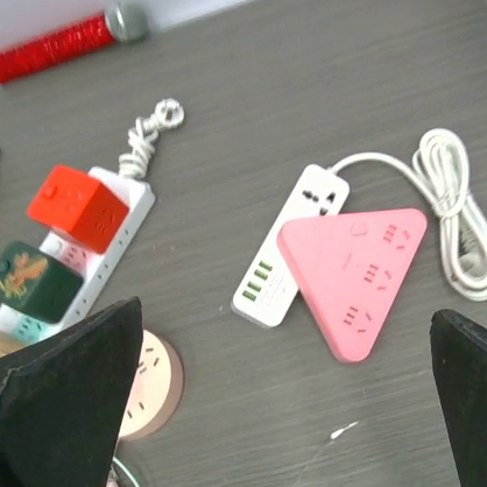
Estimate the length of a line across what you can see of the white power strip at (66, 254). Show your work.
True span: about 8.1 cm
Endpoints: (44, 240), (107, 280)
Span in pixels = sqrt((107 - 44)^2 + (280 - 240)^2) = 75 px
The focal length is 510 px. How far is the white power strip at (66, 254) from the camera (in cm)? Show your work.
Distance from the camera = focal length * true span / span in pixels = 510 * 8.1 / 75 = 55.1 cm
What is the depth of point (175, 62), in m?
0.646
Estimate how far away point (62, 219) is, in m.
0.469
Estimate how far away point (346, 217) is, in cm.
44.8
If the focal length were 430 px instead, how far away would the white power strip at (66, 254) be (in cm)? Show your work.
Distance from the camera = focal length * true span / span in pixels = 430 * 8.1 / 75 = 46.4 cm
